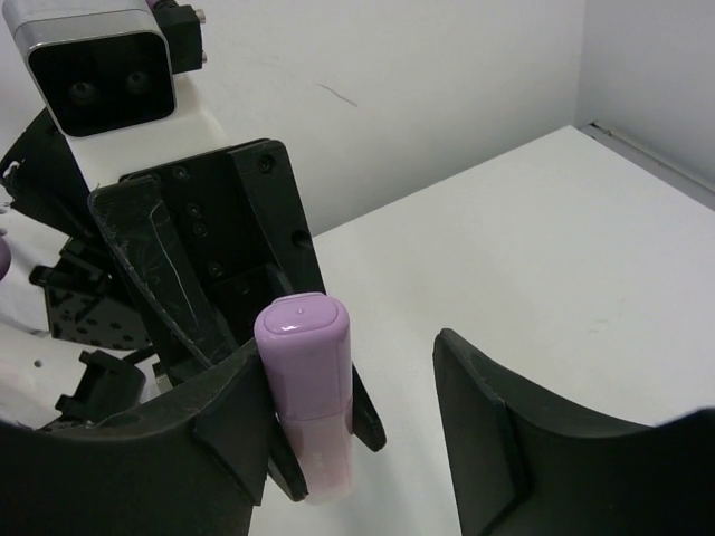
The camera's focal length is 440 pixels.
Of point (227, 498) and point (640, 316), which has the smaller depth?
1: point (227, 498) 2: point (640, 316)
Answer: 1
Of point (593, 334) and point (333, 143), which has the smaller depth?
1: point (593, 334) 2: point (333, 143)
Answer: 1
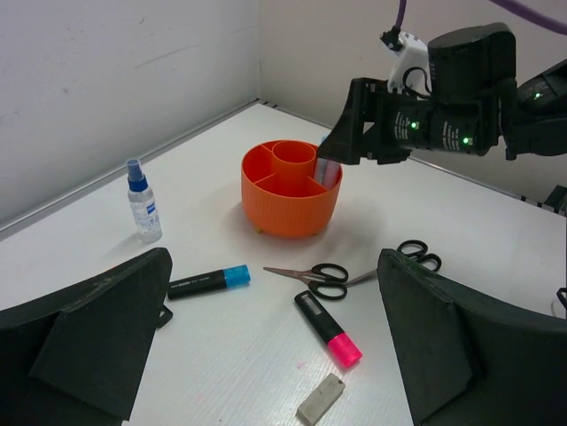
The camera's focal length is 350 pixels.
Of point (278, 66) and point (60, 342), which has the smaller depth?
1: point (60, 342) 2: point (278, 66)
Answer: 1
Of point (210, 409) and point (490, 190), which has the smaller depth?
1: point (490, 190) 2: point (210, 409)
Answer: 2
